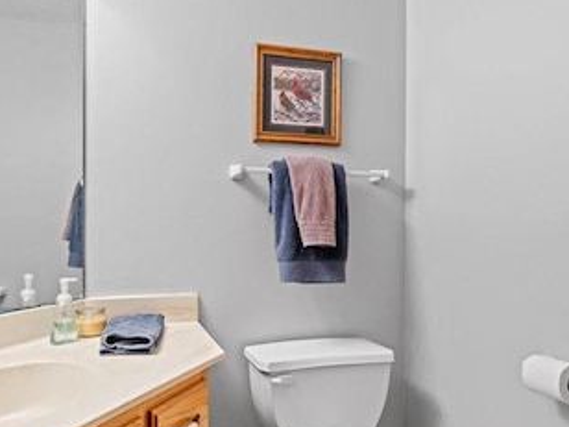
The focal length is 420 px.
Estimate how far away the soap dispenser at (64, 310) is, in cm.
127.8
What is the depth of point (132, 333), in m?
1.168
